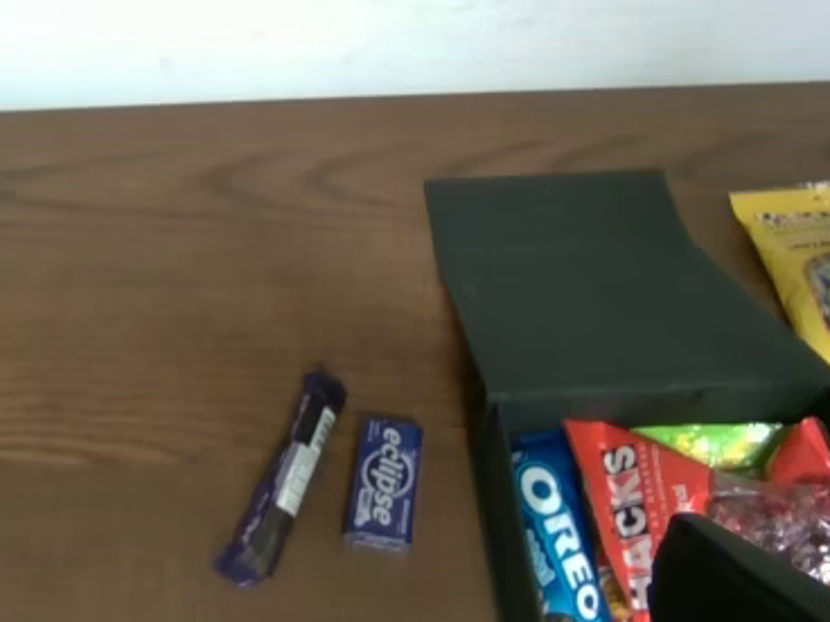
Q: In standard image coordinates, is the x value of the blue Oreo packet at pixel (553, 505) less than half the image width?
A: No
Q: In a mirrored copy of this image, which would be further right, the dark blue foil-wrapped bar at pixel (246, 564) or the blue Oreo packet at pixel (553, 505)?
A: The dark blue foil-wrapped bar
